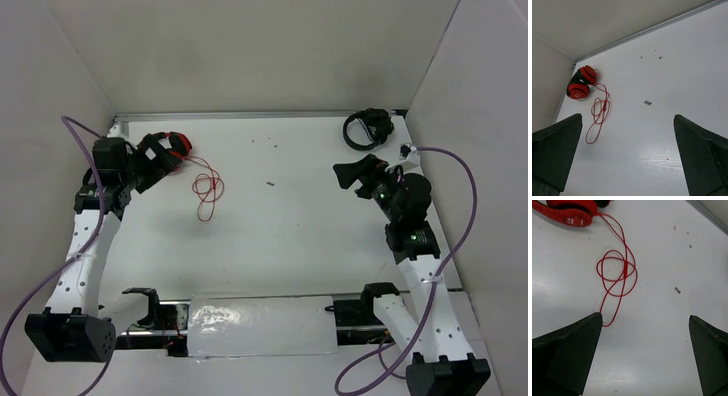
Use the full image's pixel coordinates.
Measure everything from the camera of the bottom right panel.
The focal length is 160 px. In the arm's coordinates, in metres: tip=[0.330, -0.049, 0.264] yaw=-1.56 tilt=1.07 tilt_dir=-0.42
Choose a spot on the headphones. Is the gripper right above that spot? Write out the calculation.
Headphones: pixel (565, 211)
Where the gripper would land: (581, 310)
Gap right in the picture ~ -0.043 m
Gap up in the picture ~ 0.179 m
Picture right, in the arm's axes = (cos(yaw), sin(yaw)) = (cos(-1.56), sin(-1.56)) = (0.011, -1.000)
Picture up, in the arm's axes = (-sin(yaw), cos(yaw)) = (1.000, 0.011)
Move = gap right * picture right + gap up * picture up = -0.043 * (0.011, -1.000) + 0.179 * (1.000, 0.011) = (0.179, 0.045) m
New position = tip + move = (0.330, -0.049) + (0.179, 0.045) = (0.509, -0.004) m
Length of the move = sqrt(0.179**2 + 0.045**2) = 0.185 m
Lined up (within 0.02 m)? 0.185 >= 0.02, so no
